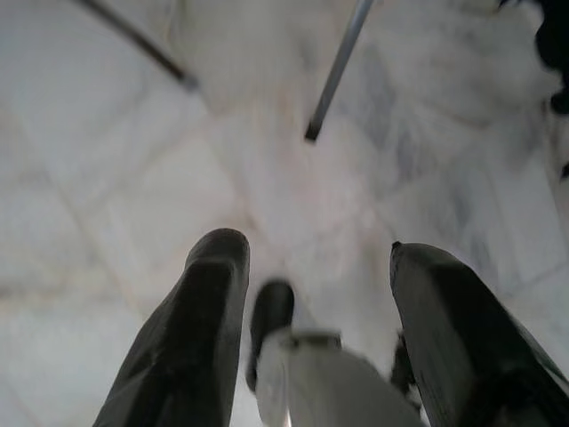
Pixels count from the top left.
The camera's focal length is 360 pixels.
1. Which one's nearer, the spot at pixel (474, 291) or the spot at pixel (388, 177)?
the spot at pixel (474, 291)
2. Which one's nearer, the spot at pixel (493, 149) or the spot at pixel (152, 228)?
the spot at pixel (152, 228)
